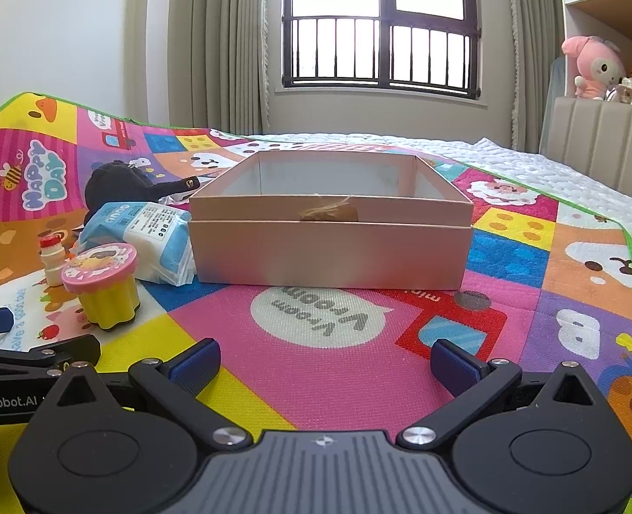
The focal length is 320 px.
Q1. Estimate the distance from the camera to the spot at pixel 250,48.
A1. About 67.6 inches.

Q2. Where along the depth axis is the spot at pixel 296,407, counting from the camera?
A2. About 5.0 inches from the camera.

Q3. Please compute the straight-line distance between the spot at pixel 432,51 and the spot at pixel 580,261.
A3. Around 85.0 inches, point to point.

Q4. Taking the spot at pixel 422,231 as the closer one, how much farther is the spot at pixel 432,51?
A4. It's 62.2 inches deeper.

